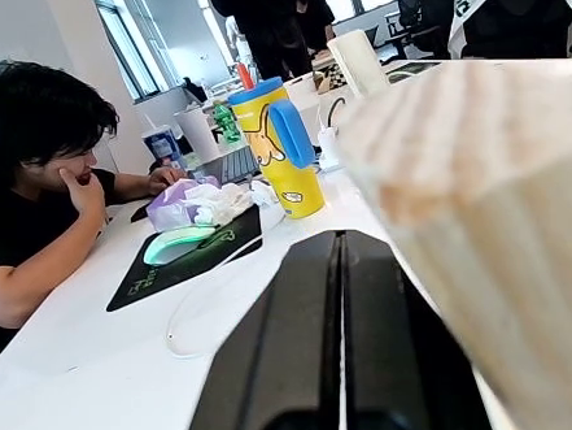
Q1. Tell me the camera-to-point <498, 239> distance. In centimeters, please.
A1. 6.3 centimetres

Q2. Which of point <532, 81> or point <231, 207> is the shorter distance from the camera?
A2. Point <532, 81>

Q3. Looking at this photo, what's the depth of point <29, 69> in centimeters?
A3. 86.5 centimetres

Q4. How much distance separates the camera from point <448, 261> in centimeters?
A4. 6.8 centimetres

